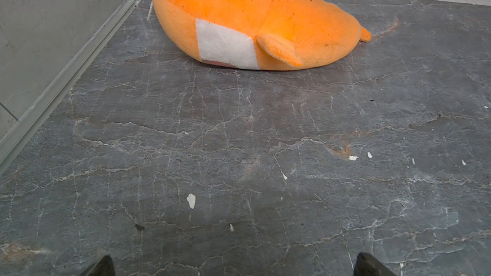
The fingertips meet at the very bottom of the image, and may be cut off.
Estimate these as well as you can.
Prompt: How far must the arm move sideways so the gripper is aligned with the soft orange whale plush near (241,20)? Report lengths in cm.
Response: right 0.5 cm

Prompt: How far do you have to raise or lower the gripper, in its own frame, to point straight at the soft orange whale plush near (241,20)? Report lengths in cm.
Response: up 7.8 cm

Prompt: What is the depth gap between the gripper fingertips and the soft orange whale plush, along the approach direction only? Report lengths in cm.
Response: about 15.1 cm

